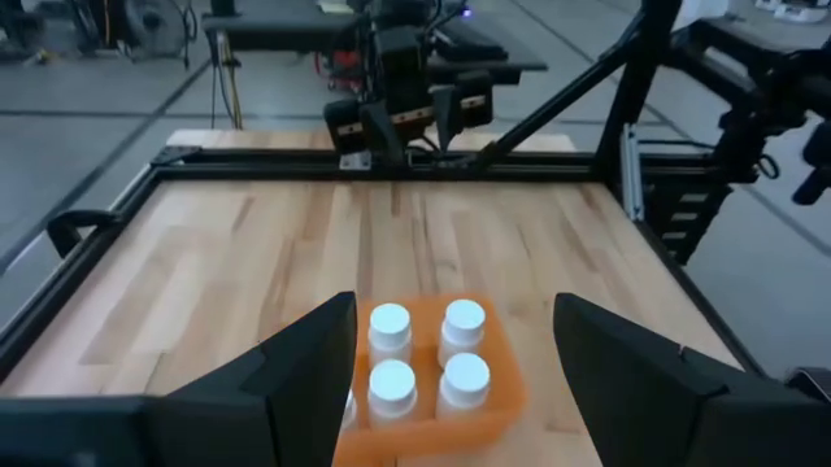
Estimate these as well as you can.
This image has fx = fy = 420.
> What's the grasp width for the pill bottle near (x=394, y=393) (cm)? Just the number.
3.8
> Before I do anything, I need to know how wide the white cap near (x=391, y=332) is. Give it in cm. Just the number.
3.4
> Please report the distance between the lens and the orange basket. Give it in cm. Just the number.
33.8
